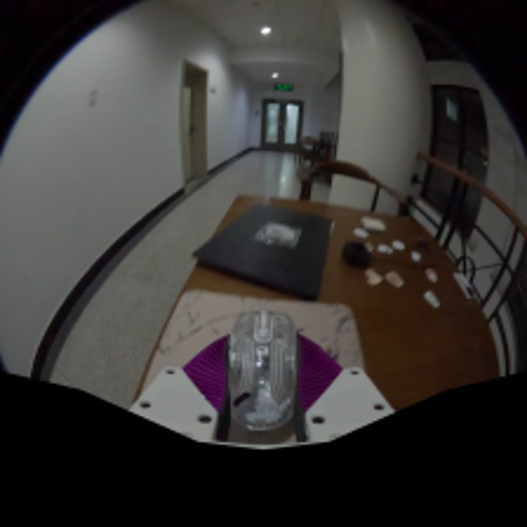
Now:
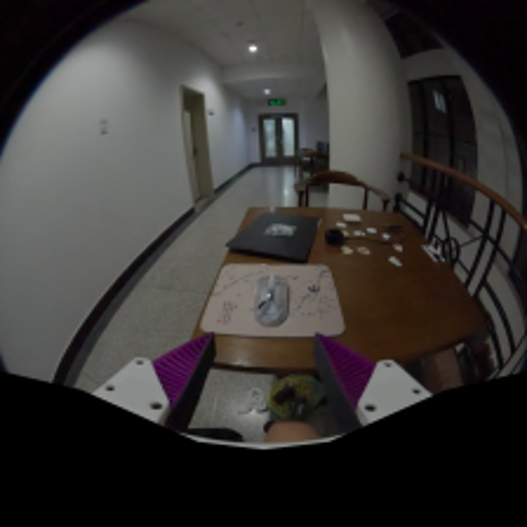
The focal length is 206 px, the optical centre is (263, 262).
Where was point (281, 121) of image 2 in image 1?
[285, 106]
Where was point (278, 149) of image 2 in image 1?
[280, 135]
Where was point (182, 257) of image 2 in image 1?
[164, 243]
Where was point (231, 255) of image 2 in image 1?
[199, 272]
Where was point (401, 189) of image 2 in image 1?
[413, 191]
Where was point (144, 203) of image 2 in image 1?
[128, 181]
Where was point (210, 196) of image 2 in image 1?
[203, 177]
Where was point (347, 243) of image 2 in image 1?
[372, 265]
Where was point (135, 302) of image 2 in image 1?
[109, 292]
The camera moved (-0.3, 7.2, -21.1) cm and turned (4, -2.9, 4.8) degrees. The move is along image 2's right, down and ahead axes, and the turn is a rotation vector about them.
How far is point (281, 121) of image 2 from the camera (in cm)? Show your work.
Match in image 1: (285, 106)
Lens distortion: too large to triangulate
Depth ≈ 573.8 cm
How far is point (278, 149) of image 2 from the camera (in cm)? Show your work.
Match in image 1: (280, 135)
Lens distortion: too large to triangulate
Depth ≈ 637.7 cm
